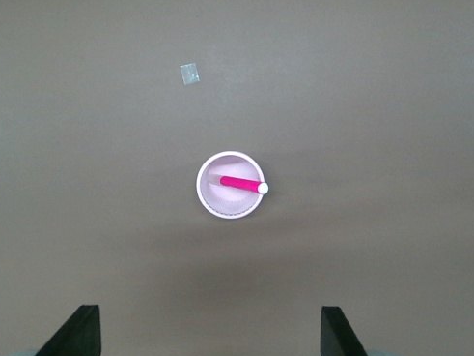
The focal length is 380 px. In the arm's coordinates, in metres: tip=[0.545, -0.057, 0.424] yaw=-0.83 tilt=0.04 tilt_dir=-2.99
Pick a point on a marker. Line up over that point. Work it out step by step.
Marker: pixel (240, 183)
Spot straight below the gripper: (234, 182)
Offset right in the image ≈ 0.009 m
Offset up in the image ≈ 0.001 m
Image right, in the arm's axes = (cos(yaw), sin(yaw)) = (cos(-0.83), sin(-0.83)) = (0.675, -0.738)
Image up, in the arm's axes = (-sin(yaw), cos(yaw)) = (0.738, 0.675)
Move = offset right * image right + offset up * image up = 0.009 * (0.675, -0.738) + 0.001 * (0.738, 0.675) = (0.007, -0.006) m
New position = tip + move = (0.545, -0.057) + (0.007, -0.006) = (0.552, -0.063) m
Distance to move = sqrt(0.007^2 + (-0.006)^2) = 0.009 m
Lined up to begin with (within 0.02 m)? 0.009 < 0.02, so yes
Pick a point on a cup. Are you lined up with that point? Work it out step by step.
Cup: pixel (226, 205)
Spot straight below the gripper: (234, 182)
Offset right in the image ≈ -0.013 m
Offset up in the image ≈ -0.036 m
Image right, in the arm's axes = (cos(yaw), sin(yaw)) = (cos(-0.83), sin(-0.83)) = (0.675, -0.738)
Image up, in the arm's axes = (-sin(yaw), cos(yaw)) = (0.738, 0.675)
Move = offset right * image right + offset up * image up = -0.013 * (0.675, -0.738) + (-0.036) * (0.738, 0.675) = (-0.035, -0.015) m
New position = tip + move = (0.545, -0.057) + (-0.035, -0.015) = (0.510, -0.072) m
Distance to move = sqrt((-0.035)^2 + (-0.015)^2) = 0.038 m
Lined up (within 0.02 m)? 0.038 >= 0.02, so no
